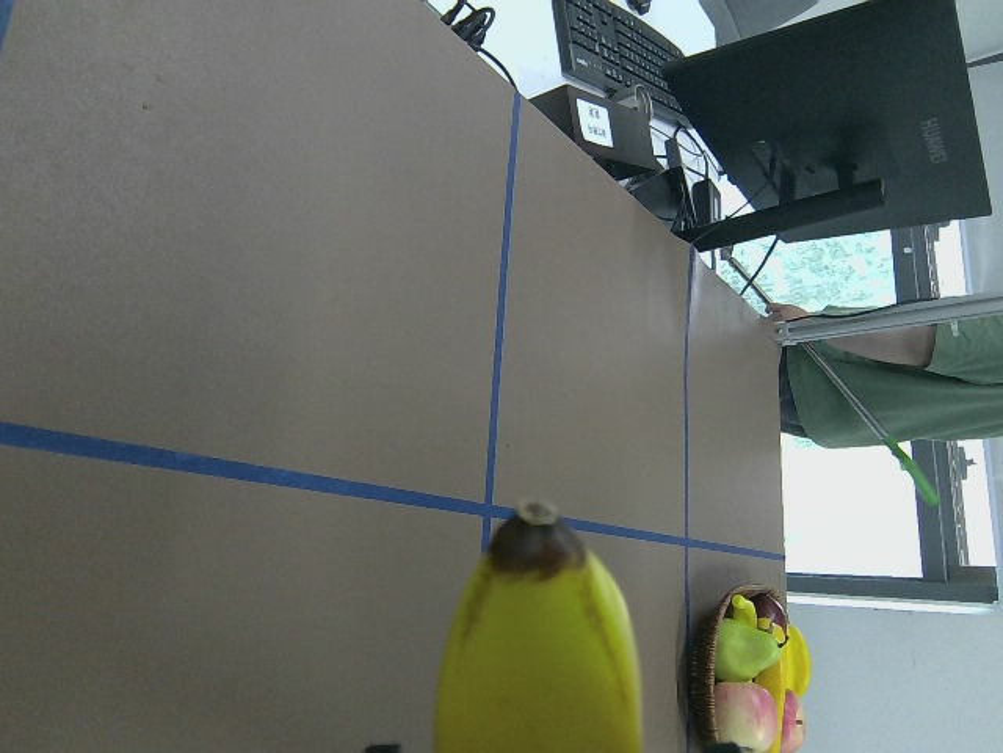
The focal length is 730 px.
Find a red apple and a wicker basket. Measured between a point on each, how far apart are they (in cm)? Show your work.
Red apple: at (743, 705), depth ≈ 81.6 cm
Wicker basket: at (706, 642), depth ≈ 85.3 cm
Offset across the image ≈ 6.6 cm
Depth offset = 85.3 - 81.6 = 3.7 cm
Distance = sqrt(offset across the image^2 + depth offset^2) = sqrt(6.6^2 + 3.7^2) = 7.6 cm
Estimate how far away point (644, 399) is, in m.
0.846
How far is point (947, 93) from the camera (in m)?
0.871
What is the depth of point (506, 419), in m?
0.631
